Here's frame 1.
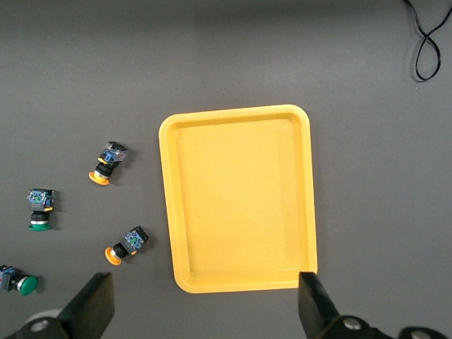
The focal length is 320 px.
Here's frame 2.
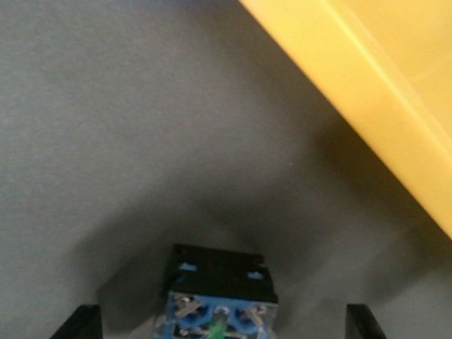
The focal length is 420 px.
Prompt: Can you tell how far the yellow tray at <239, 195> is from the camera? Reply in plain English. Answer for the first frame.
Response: Looks like 23.5 inches.

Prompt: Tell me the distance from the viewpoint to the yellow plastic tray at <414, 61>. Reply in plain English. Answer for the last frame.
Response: Approximately 5.2 inches.

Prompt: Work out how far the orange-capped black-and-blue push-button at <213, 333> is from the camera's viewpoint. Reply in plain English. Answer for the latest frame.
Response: About 4.9 inches from the camera.

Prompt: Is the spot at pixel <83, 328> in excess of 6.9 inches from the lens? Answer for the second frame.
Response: no

